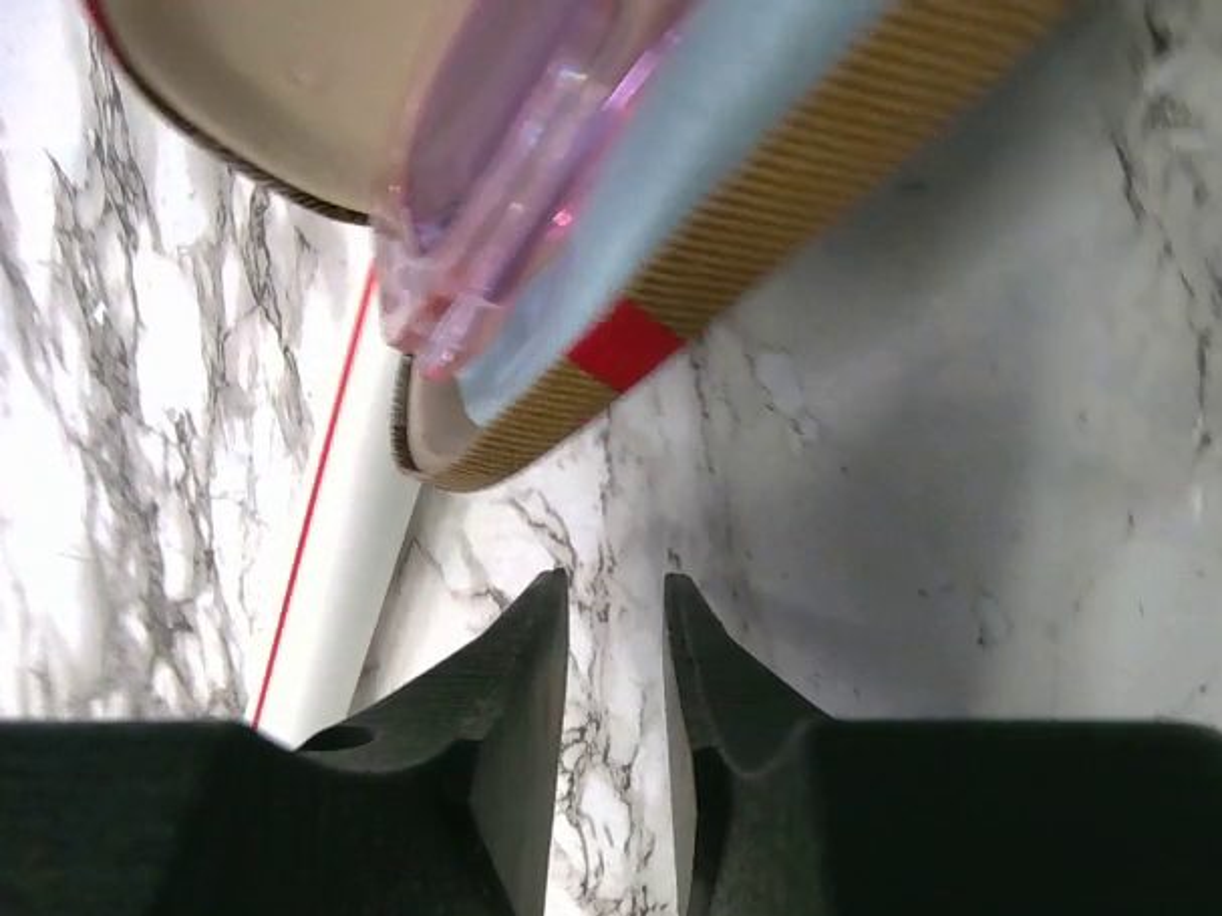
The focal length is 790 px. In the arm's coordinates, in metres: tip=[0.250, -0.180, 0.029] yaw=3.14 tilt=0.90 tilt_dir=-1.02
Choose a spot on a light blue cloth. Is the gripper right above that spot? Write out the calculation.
Light blue cloth: pixel (749, 59)
Spot straight below the gripper: (660, 575)
Gap right in the picture ~ 0.052 m
Gap up in the picture ~ 0.068 m
Picture right, in the arm's axes = (cos(yaw), sin(yaw)) = (cos(3.14), sin(3.14)) = (-1.000, 0.002)
Picture up, in the arm's axes = (-sin(yaw), cos(yaw)) = (-0.002, -1.000)
Move = gap right * picture right + gap up * picture up = 0.052 * (-1.000, 0.002) + 0.068 * (-0.002, -1.000) = (-0.052, -0.068) m
New position = tip + move = (0.250, -0.180) + (-0.052, -0.068) = (0.198, -0.248) m
Distance to move = sqrt((-0.052)**2 + (-0.068)**2) = 0.086 m
Lined up (within 0.02 m)? 0.086 >= 0.02, so no
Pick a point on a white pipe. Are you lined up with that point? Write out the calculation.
White pipe: pixel (355, 502)
Spot straight below the gripper: (660, 575)
Gap right in the picture ~ -0.061 m
Gap up in the picture ~ 0.014 m
Picture right, in the arm's axes = (cos(yaw), sin(yaw)) = (cos(3.14), sin(3.14)) = (-1.000, 0.002)
Picture up, in the arm's axes = (-sin(yaw), cos(yaw)) = (-0.002, -1.000)
Move = gap right * picture right + gap up * picture up = -0.061 * (-1.000, 0.002) + 0.014 * (-0.002, -1.000) = (0.061, -0.014) m
New position = tip + move = (0.250, -0.180) + (0.061, -0.014) = (0.311, -0.194) m
Distance to move = sqrt(0.061**2 + (-0.014)**2) = 0.063 m
Lined up (within 0.02 m)? 0.063 >= 0.02, so no
